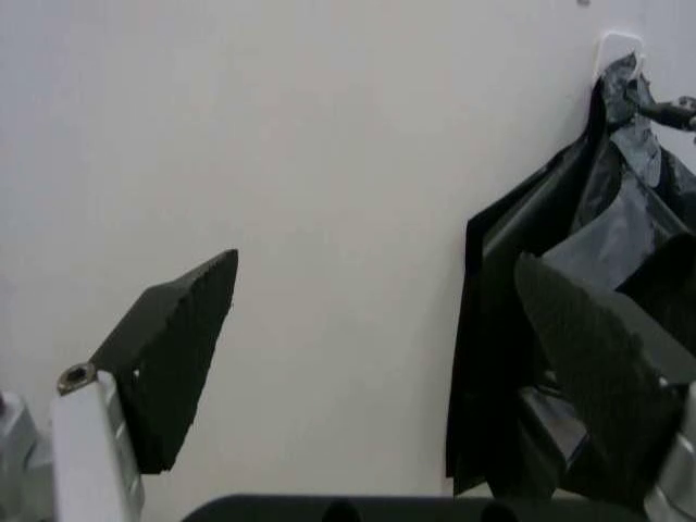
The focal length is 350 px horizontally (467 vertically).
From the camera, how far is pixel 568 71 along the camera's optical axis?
1.367 ft

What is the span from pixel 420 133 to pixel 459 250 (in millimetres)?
120

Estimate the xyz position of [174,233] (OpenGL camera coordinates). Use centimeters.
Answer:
(-21.0, 2.9, -43.6)

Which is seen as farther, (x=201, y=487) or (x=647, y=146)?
(x=201, y=487)

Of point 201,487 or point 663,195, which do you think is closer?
point 663,195

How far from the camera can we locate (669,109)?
1.237 feet

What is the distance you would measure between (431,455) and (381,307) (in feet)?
0.577

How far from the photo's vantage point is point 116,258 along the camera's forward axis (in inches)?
17.27

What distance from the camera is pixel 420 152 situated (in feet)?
1.406

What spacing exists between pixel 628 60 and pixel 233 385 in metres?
0.564

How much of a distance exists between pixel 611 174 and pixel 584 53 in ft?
0.368

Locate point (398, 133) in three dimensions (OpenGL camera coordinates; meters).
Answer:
(0.064, 0.118, -0.425)

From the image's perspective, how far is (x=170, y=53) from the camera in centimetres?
40.6

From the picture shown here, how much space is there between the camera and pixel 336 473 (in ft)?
1.613

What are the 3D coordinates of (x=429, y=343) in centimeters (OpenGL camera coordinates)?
(11.0, -7.7, -46.3)

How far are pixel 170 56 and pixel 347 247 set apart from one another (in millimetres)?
265

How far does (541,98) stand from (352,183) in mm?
237

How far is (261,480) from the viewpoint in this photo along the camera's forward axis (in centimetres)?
49.1

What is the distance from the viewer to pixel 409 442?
1.593 ft

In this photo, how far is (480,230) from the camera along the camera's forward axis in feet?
1.370
